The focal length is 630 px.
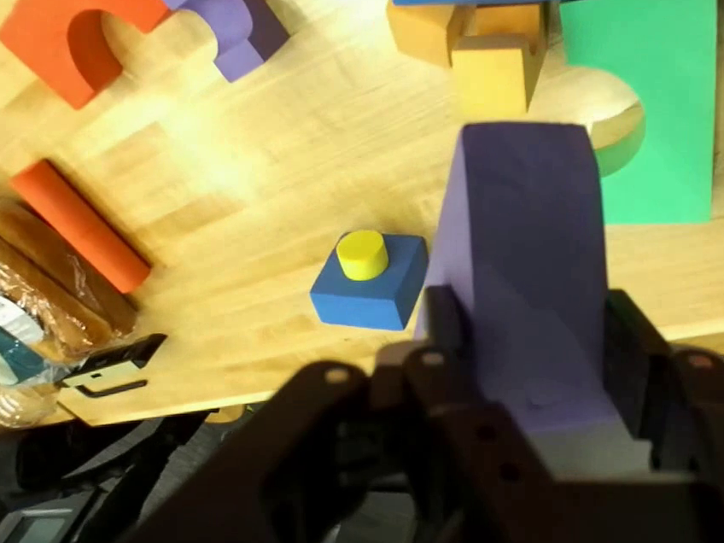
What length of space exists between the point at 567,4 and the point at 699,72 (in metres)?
0.080

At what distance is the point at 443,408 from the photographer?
10.3 cm

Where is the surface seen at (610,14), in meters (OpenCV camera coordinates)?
(0.129, -0.134, 0.315)

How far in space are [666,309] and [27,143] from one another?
598 millimetres

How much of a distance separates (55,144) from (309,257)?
25.8 centimetres

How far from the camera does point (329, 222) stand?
55.8cm

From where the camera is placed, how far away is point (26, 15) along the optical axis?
45.7cm

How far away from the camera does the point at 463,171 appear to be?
0.155 metres

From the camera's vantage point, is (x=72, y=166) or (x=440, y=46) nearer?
(x=440, y=46)

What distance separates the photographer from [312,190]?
0.538m

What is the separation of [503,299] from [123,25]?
440 millimetres

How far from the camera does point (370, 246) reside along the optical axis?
0.501m

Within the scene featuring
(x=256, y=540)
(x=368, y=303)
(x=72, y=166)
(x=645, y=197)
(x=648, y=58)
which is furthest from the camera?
(x=72, y=166)

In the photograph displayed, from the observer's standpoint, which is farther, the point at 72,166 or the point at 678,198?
the point at 72,166

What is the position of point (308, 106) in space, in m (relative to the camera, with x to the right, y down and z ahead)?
(-0.040, -0.125, 0.479)

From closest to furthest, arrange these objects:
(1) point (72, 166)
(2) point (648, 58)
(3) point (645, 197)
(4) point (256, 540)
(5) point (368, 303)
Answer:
(4) point (256, 540), (2) point (648, 58), (3) point (645, 197), (5) point (368, 303), (1) point (72, 166)

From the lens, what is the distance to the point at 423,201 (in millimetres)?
505

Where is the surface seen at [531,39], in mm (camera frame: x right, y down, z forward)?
(92, -127, 333)

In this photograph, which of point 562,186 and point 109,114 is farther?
point 109,114

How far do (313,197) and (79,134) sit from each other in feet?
0.739

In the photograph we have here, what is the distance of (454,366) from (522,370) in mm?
34

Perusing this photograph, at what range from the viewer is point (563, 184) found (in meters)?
0.156

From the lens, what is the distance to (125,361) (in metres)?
0.795
